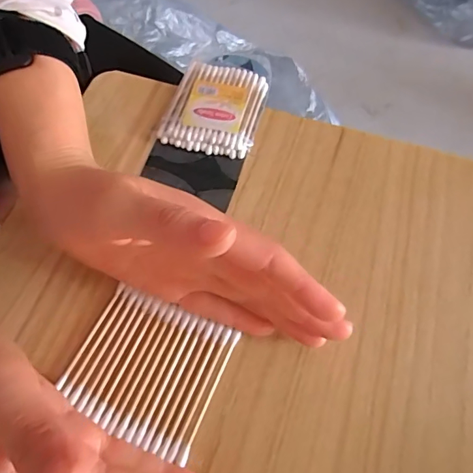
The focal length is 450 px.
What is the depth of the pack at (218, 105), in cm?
32.5
